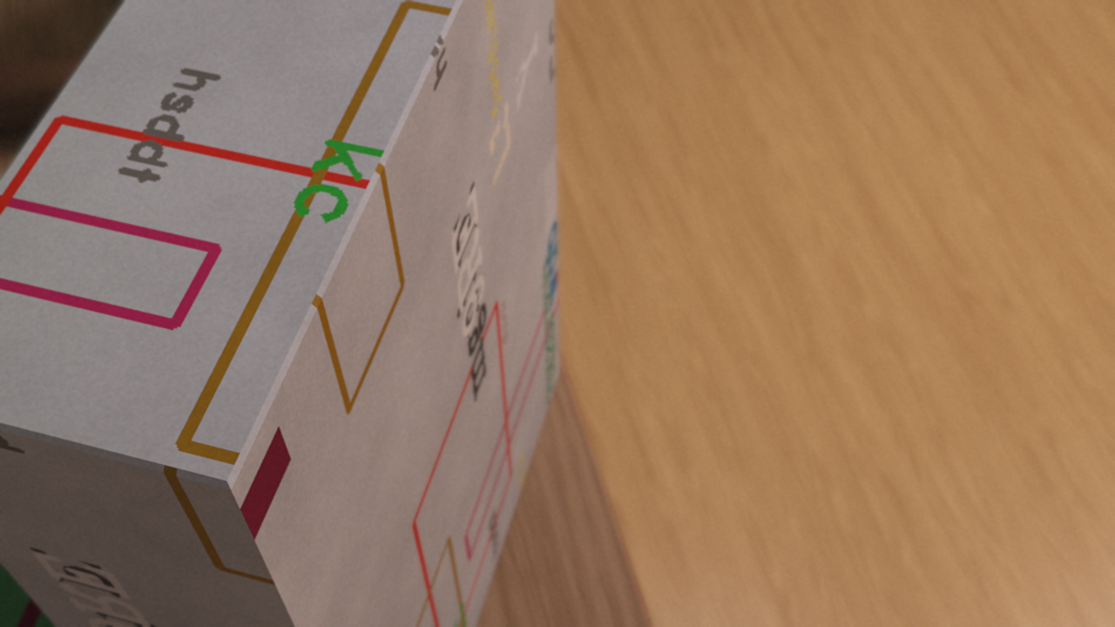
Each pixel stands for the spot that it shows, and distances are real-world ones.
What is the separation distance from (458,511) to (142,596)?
4.32 inches

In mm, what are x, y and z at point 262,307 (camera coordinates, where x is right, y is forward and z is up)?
(-44, 192, 1)

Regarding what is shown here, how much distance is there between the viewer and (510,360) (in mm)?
347

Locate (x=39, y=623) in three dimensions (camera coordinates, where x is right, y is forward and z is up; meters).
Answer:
(-0.124, 0.309, -0.074)

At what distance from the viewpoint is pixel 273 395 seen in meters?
0.184

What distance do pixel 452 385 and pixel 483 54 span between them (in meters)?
0.076

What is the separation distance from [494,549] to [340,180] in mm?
203

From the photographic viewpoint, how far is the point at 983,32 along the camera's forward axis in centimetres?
139.9

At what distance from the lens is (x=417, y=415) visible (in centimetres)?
26.4

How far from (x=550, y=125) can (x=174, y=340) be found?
16.1cm

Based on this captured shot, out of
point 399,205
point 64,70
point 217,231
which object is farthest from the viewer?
point 64,70

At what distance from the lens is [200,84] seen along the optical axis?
0.218m

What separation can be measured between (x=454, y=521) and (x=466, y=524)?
0.016 m

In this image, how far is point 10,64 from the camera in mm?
490

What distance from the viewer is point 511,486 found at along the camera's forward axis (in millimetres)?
393

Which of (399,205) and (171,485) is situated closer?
(171,485)

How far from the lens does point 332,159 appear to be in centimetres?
20.8

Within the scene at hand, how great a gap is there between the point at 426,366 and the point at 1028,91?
1.226 metres

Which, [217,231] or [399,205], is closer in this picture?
[217,231]

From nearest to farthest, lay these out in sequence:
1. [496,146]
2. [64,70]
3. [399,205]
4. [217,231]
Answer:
1. [217,231]
2. [399,205]
3. [496,146]
4. [64,70]

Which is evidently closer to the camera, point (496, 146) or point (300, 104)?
point (300, 104)

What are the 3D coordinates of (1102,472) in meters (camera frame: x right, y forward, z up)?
(0.460, 1.091, -0.134)

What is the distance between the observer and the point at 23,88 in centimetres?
48.4
